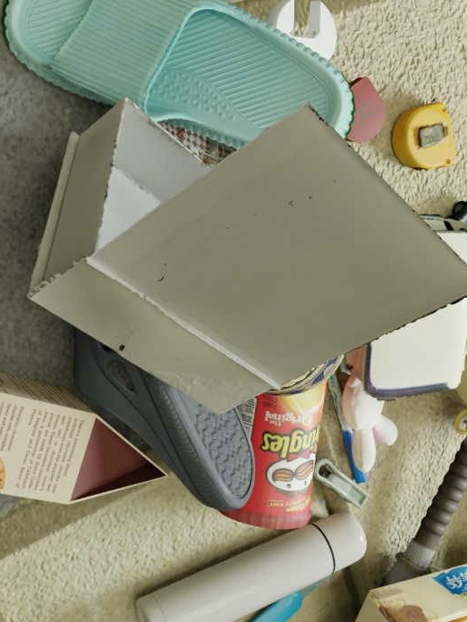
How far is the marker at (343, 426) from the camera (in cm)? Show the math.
Opposite edges: (330, 376), (362, 484)
Real size parallel to the image plane ≈ 11.1 cm
Apparent size = √((362 - 330)² + (484 - 376)²) = 113 px
Focal length ≈ 820 px
Depth = focal length · real size / apparent size = 820 · 11.1 / 113 = 80.5 cm
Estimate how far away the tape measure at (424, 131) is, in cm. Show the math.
Opposite edges: (427, 103), (427, 169)
Real size parallel to the image plane ≈ 6.4 cm
Apparent size = 169 - 103 = 66 px
Depth = focal length · real size / apparent size = 820 · 6.4 / 66 = 79.5 cm
